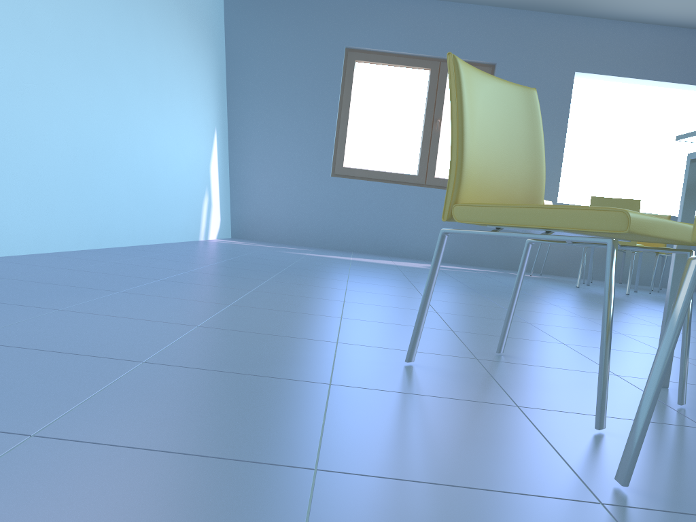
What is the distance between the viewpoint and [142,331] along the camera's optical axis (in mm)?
1389

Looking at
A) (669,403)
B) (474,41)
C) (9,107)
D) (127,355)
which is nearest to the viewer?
(127,355)

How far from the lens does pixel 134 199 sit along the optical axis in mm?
3633

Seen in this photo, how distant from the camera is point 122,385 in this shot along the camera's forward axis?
38.5 inches

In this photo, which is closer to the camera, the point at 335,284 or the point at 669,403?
the point at 669,403

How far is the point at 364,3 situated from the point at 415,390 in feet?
17.7

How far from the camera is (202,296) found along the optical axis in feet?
6.59

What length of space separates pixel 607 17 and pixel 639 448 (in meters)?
5.95

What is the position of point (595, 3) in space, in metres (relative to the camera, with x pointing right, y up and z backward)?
(2.24, 2.32, -5.44)

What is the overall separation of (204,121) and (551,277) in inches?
132

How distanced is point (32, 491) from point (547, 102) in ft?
19.5

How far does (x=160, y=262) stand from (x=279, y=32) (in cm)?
365

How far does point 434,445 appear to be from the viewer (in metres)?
0.87

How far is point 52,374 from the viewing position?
997 mm

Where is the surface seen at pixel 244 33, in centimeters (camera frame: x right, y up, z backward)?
(-100, 220, -584)

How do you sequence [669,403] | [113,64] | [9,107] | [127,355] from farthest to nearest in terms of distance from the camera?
[113,64]
[9,107]
[669,403]
[127,355]

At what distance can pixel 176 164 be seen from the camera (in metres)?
4.26

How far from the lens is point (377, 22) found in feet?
19.1

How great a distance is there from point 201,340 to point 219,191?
170 inches

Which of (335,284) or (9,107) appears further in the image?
(335,284)

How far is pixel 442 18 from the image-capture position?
5.80 meters

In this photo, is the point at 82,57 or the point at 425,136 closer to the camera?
the point at 82,57

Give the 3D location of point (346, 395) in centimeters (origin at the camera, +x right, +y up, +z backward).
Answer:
(0, -24, -107)
